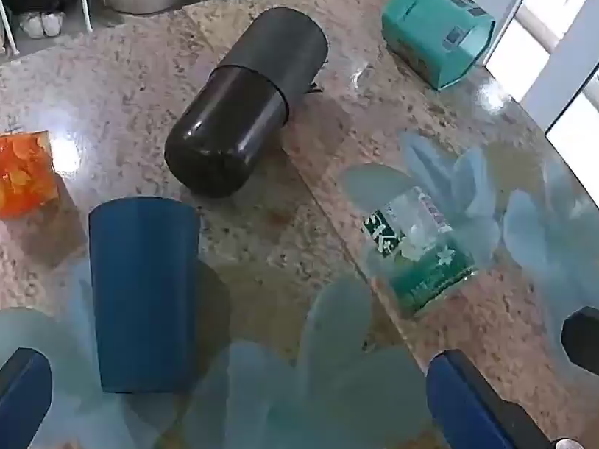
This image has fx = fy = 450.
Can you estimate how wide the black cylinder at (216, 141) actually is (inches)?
2.7 in
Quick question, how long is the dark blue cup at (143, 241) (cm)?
11.6 cm
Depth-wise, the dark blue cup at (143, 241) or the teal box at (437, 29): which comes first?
the dark blue cup
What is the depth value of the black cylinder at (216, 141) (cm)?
31.3 cm
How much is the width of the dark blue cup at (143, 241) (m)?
0.063 m
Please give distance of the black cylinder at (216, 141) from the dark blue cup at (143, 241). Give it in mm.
93 mm
